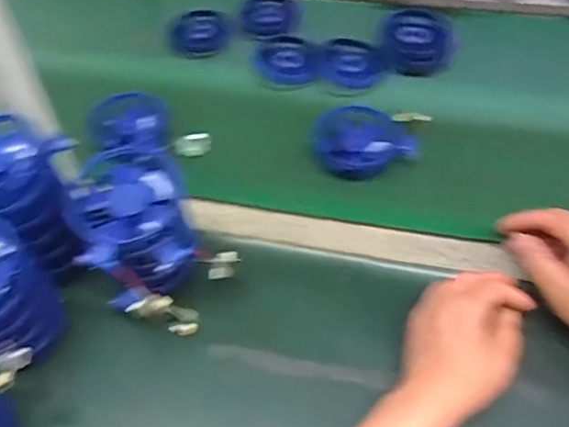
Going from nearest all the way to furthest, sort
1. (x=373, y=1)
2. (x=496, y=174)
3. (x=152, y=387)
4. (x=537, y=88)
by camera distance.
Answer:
(x=152, y=387), (x=496, y=174), (x=537, y=88), (x=373, y=1)

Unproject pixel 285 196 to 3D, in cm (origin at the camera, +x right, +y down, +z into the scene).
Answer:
(0.0, -1.7, 57.9)

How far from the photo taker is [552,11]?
79.1 centimetres

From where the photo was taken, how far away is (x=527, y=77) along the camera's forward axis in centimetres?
69.6

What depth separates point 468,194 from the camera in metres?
0.58

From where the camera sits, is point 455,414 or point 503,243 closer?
point 455,414

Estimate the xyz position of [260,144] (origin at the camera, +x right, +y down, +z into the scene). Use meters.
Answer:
(-0.030, -0.078, 0.624)

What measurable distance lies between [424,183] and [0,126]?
412 millimetres

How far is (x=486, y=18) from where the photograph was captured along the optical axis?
76.4 cm

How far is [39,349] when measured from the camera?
1.418 feet

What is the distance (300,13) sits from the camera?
76.7 centimetres

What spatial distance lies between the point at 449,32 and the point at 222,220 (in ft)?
1.28

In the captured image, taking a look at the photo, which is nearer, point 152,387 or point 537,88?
point 152,387

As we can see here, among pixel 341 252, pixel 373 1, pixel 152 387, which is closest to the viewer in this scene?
pixel 152 387

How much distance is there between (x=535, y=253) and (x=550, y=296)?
37 mm

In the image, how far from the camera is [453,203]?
578 millimetres

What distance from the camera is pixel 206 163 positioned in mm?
604

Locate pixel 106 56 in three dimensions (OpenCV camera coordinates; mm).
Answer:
(-239, -210, 717)

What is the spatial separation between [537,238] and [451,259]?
7.2 cm

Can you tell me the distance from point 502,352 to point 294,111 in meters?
0.35

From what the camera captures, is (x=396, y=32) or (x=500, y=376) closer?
(x=500, y=376)

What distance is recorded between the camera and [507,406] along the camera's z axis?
1.540 ft

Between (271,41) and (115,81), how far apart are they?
0.21 meters
